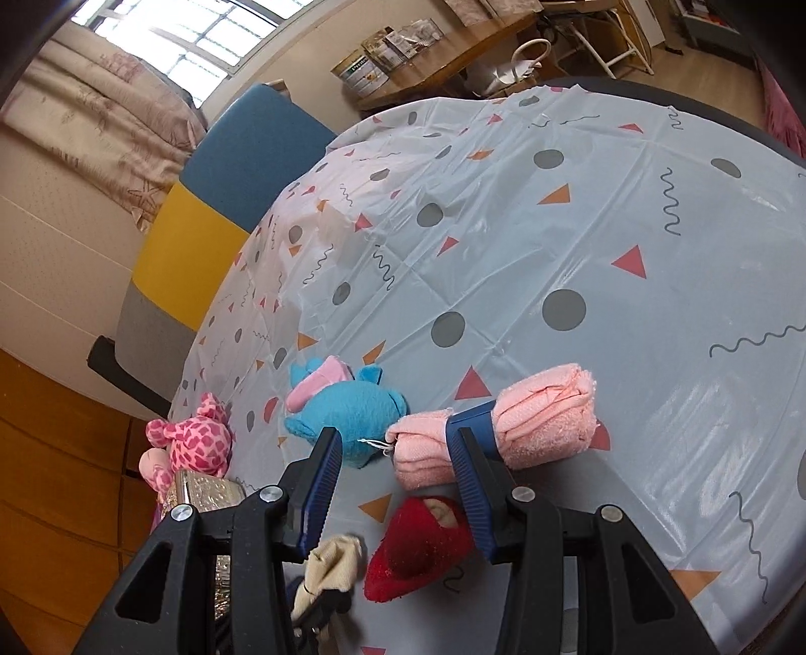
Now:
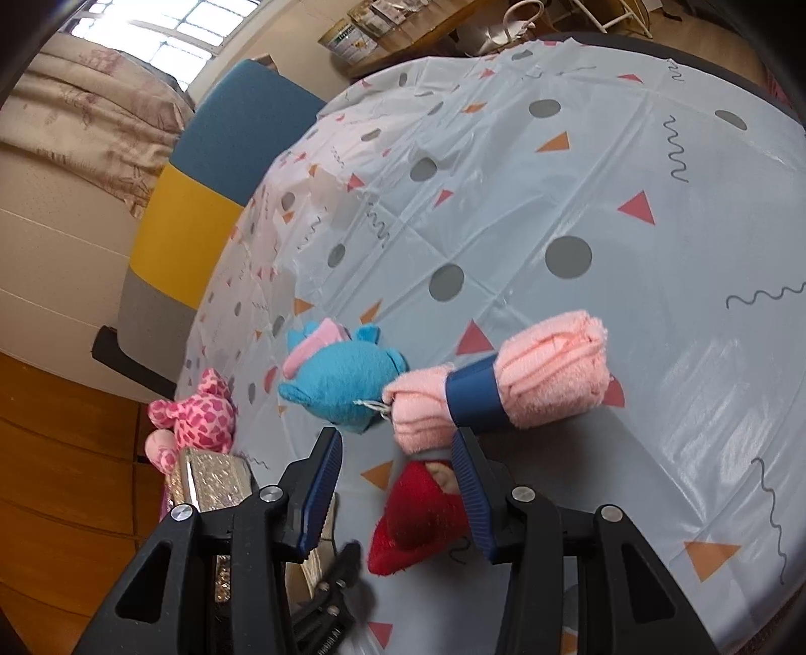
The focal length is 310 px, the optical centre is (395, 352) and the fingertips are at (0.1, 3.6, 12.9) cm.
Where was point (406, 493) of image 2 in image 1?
[404, 526]
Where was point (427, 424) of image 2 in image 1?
[427, 463]
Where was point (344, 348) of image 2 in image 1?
[349, 388]
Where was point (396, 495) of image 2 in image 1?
[394, 527]
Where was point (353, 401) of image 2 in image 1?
[357, 439]
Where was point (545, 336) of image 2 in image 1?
[539, 388]
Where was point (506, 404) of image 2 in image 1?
[501, 448]
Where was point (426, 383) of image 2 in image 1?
[427, 426]
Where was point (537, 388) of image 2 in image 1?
[530, 435]
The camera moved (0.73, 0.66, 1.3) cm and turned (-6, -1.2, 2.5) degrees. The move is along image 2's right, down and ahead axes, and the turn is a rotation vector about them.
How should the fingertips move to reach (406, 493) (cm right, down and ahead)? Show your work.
Match in image 1: (404, 526)
Lens distortion: too large to triangulate
Depth by eye: about 15.8 cm
Right of the camera: about 0.6 cm
Down from the camera: about 7.8 cm
From the fingertips = (right, down, depth) - fingertips = (0.6, 7.8, 15.8) - (0.1, 3.6, 12.9) = (0.5, 4.2, 2.9) cm
Between the fingers? no
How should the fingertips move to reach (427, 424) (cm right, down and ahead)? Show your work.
Match in image 1: (427, 463)
Lens distortion: too large to triangulate
Depth by eye: about 15.5 cm
Right of the camera = (x - centre x) * depth / focal length = (427 - 395) * 15.5 / 310 = 1.6 cm
Down from the camera = (y - centre y) * depth / focal length = (424 - 352) * 15.5 / 310 = 3.6 cm
From the fingertips = (right, down, depth) - fingertips = (1.6, 3.6, 15.5) - (0.1, 3.6, 12.9) = (1.5, 0.0, 2.6) cm
Between the fingers? no
